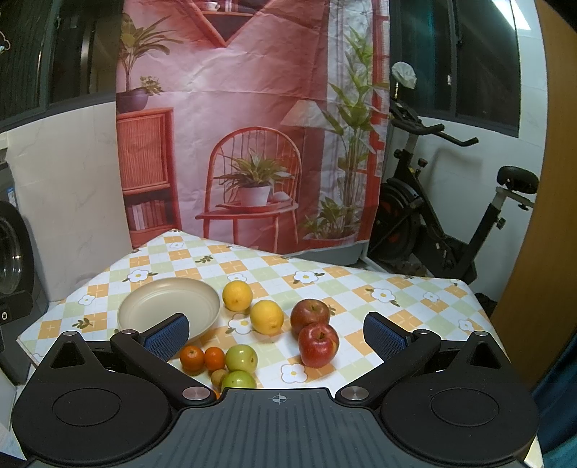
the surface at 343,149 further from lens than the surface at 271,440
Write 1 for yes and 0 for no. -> 1
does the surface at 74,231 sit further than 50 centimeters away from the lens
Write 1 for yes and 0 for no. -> 1
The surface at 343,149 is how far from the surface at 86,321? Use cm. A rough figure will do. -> That's roughly 120 centimeters.
